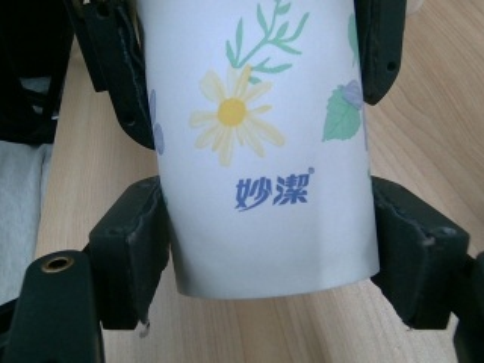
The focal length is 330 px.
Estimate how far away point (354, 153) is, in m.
0.073
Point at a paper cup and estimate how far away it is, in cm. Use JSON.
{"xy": [253, 61], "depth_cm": 6.5}
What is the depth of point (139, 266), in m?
0.069
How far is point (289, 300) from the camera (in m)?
0.160
